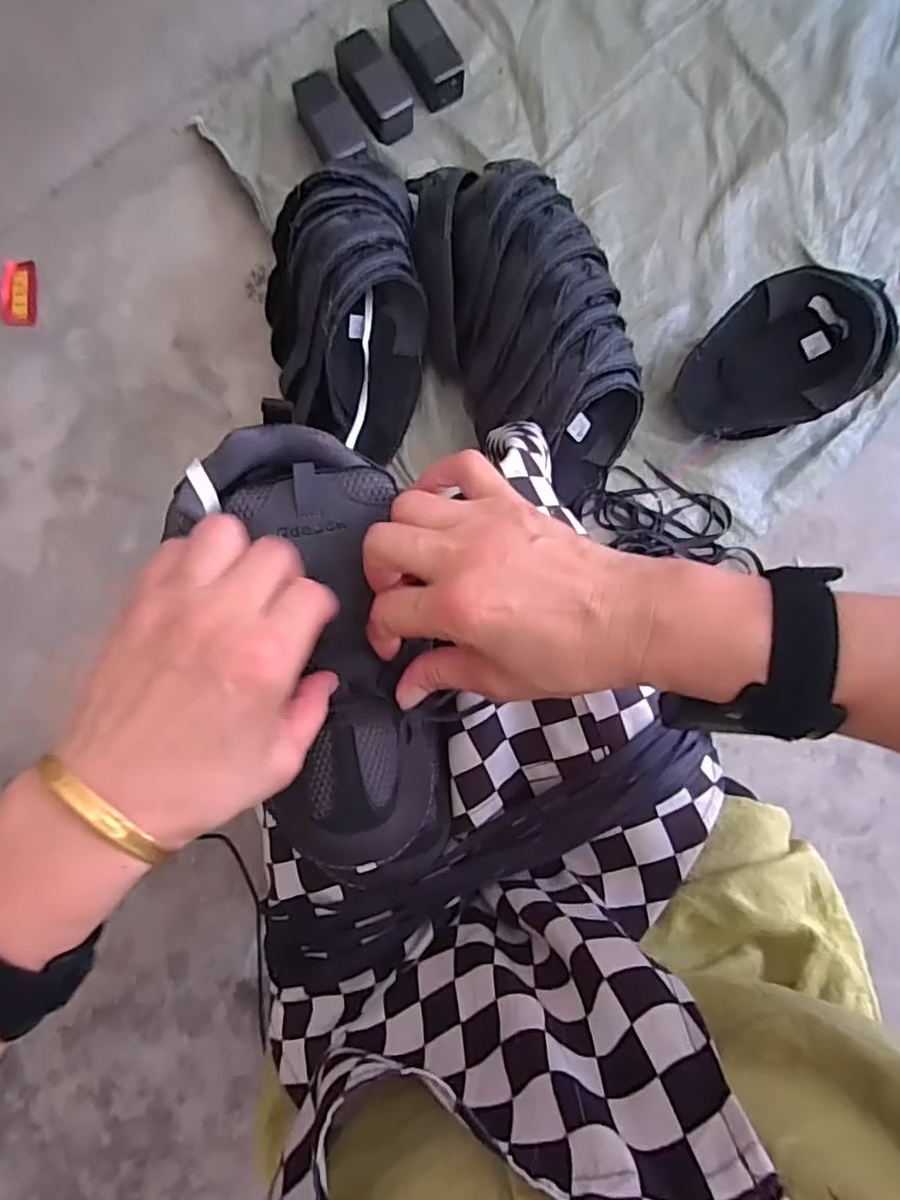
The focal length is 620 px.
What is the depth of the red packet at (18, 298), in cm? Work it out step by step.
Endpoints: (17, 261), (19, 327)
Actual span ≈ 9.3 cm
Span in the image = √((19 - 17)² + (327 - 261)²) = 66 px
Depth = focal length · actual span / span in the image = 620 · 9.3 / 66 = 87.4 cm
